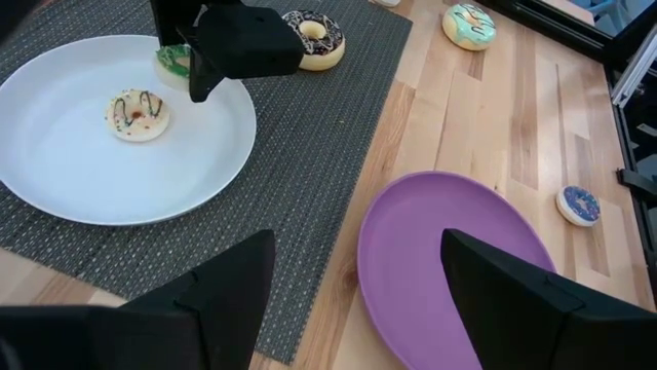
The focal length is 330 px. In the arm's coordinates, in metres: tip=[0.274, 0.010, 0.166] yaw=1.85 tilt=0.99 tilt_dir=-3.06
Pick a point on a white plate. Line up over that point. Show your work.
White plate: at (101, 180)
Where the gripper would land: (280, 342)
Gap right in the picture ~ -0.153 m
Gap up in the picture ~ 0.106 m
Picture right, in the arm's axes = (cos(yaw), sin(yaw)) = (cos(1.85), sin(1.85)) = (-0.276, 0.961)
Picture up, in the arm's axes = (-sin(yaw), cos(yaw)) = (-0.961, -0.276)
Move = gap right * picture right + gap up * picture up = -0.153 * (-0.276, 0.961) + 0.106 * (-0.961, -0.276) = (-0.060, -0.176) m
New position = tip + move = (0.274, 0.010) + (-0.060, -0.176) = (0.214, -0.166) m
Distance to move = sqrt((-0.060)**2 + (-0.176)**2) = 0.186 m
Lined up to begin with (within 0.02 m)? 0.186 >= 0.02, so no
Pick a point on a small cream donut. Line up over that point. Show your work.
Small cream donut: at (138, 113)
Where the gripper would land: (280, 342)
Gap right in the picture ~ -0.139 m
Gap up in the picture ~ 0.162 m
Picture right, in the arm's axes = (cos(yaw), sin(yaw)) = (cos(1.85), sin(1.85)) = (-0.276, 0.961)
Picture up, in the arm's axes = (-sin(yaw), cos(yaw)) = (-0.961, -0.276)
Move = gap right * picture right + gap up * picture up = -0.139 * (-0.276, 0.961) + 0.162 * (-0.961, -0.276) = (-0.117, -0.178) m
New position = tip + move = (0.274, 0.010) + (-0.117, -0.178) = (0.157, -0.168) m
Distance to move = sqrt((-0.117)**2 + (-0.178)**2) = 0.213 m
Lined up to begin with (within 0.02 m)? 0.213 >= 0.02, so no
